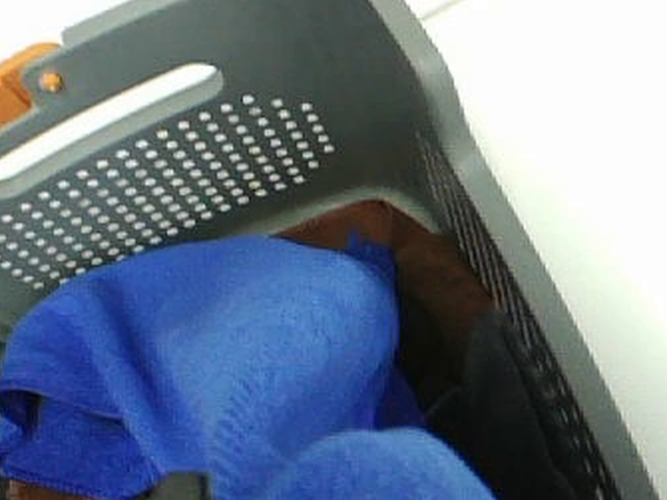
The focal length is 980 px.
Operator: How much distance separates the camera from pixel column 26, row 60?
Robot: 37.9 cm
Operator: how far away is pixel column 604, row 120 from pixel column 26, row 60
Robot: 28.2 cm
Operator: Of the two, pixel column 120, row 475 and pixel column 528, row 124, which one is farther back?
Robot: pixel column 528, row 124
